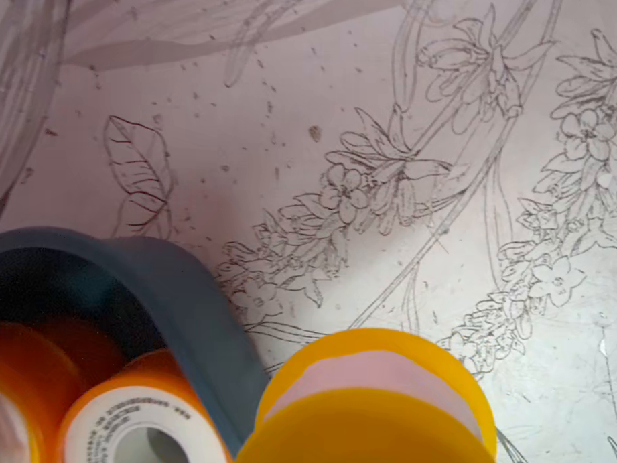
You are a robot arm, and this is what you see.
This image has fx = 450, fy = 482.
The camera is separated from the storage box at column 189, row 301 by 17.1 cm.
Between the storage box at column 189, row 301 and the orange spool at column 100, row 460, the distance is 6.6 cm.
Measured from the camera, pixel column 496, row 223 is 18.1 cm away.
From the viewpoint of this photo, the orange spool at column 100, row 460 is 17.8 cm away.
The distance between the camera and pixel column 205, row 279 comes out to 19.9 cm.
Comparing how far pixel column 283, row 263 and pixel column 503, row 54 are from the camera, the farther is pixel column 283, row 263.
